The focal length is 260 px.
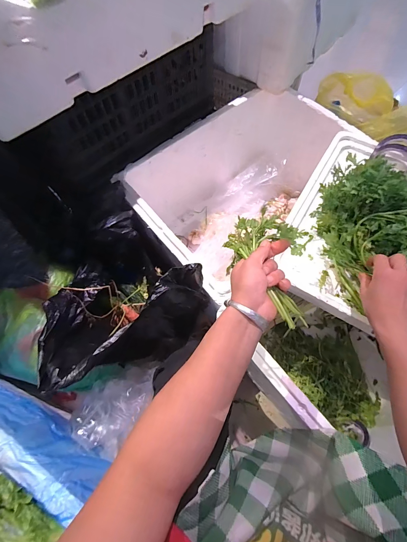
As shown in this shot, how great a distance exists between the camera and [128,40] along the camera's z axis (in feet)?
1.397

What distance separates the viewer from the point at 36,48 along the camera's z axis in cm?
35.2

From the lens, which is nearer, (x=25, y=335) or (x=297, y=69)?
(x=25, y=335)

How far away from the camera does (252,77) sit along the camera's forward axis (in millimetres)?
734

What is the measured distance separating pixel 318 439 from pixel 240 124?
81.4cm

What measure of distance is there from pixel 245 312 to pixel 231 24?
768 millimetres

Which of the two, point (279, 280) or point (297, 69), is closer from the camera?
point (279, 280)

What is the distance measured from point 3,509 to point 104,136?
0.719 meters

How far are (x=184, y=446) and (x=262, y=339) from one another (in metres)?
0.504

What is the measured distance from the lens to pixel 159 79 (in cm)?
59.7

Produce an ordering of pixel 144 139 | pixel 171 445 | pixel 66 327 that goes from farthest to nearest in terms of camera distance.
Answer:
pixel 144 139 → pixel 66 327 → pixel 171 445

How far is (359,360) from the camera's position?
2.286 feet

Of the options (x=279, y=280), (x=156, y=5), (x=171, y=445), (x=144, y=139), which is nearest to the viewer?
(x=171, y=445)

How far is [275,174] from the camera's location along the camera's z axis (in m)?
0.850

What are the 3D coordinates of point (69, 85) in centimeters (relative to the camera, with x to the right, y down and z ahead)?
(-21.2, -29.4, 41.7)

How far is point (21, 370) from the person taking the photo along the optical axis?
1.916 ft

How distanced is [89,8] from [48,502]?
0.731m

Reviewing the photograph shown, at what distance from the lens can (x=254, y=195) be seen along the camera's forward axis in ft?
3.005

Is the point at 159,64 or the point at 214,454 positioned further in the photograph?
the point at 159,64

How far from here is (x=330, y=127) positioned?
699mm

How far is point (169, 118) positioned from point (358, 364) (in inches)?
31.90

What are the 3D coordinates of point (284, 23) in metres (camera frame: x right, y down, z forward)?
(0.182, -0.557, 0.592)

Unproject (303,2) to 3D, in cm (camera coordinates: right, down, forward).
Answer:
(20.9, -56.4, 55.2)
